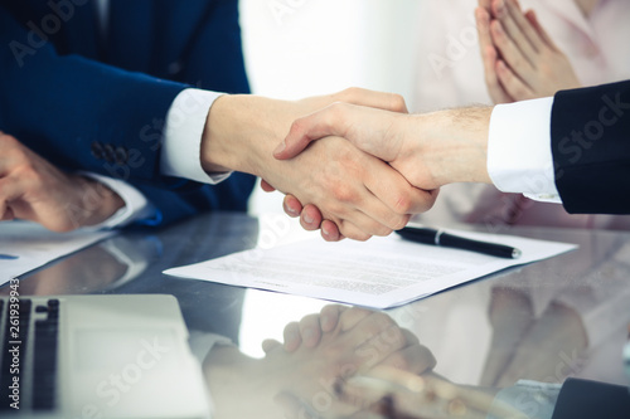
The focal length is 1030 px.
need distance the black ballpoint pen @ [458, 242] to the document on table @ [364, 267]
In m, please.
0.118 m
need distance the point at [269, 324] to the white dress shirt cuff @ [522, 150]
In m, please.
0.276 m
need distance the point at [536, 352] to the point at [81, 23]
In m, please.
0.707 m
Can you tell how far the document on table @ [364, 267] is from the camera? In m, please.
0.899 m
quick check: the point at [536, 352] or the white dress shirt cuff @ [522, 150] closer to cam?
the point at [536, 352]
